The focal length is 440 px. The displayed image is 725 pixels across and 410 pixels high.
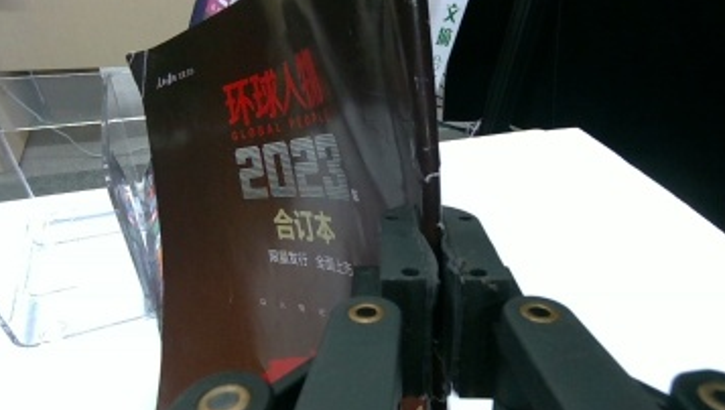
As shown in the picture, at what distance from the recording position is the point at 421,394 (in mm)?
80

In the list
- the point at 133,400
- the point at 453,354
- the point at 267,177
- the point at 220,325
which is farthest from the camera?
the point at 133,400

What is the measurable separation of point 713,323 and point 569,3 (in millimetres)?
1225

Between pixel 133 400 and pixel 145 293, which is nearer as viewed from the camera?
pixel 133 400

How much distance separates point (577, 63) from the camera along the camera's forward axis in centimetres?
131.7

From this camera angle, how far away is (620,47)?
1.18m

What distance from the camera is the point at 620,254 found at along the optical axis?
0.42m

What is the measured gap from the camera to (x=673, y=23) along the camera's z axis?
1.04 metres

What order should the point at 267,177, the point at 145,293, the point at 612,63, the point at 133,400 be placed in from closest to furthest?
the point at 267,177
the point at 133,400
the point at 145,293
the point at 612,63

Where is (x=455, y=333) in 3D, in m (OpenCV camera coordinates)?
(0.017, 0.024, 0.079)

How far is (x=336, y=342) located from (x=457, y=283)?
0.03 m

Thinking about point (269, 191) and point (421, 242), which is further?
point (269, 191)

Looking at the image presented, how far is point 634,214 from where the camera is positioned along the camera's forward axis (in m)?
0.47

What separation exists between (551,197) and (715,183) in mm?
768

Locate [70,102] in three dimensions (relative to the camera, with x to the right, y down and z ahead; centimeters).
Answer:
(-22.1, -7.7, 34.6)

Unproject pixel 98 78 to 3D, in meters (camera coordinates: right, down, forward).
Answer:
(-0.199, -0.096, 0.344)

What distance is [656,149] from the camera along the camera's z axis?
1.11 metres

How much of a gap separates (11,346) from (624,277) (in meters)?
0.48

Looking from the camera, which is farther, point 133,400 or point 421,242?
point 133,400

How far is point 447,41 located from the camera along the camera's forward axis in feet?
0.73

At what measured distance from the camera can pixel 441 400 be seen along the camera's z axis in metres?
0.09

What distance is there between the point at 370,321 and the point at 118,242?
37.0 centimetres

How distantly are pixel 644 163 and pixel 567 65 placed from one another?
0.40m
